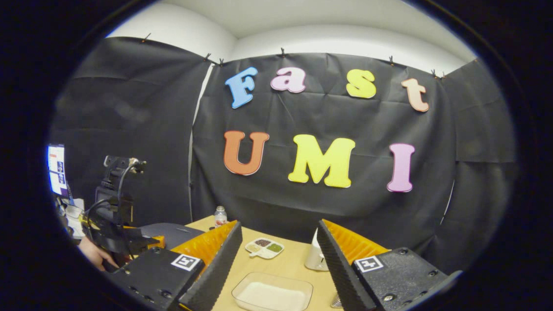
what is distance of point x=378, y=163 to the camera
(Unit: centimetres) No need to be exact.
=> About 72 cm
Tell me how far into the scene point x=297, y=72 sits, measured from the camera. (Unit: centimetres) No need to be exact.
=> About 91 cm
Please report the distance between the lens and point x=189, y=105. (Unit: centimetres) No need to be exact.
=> About 91 cm
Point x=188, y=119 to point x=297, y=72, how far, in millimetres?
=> About 818 mm
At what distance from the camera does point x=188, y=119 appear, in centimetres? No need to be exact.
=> About 91 cm
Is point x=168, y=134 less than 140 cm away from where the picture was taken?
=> Yes
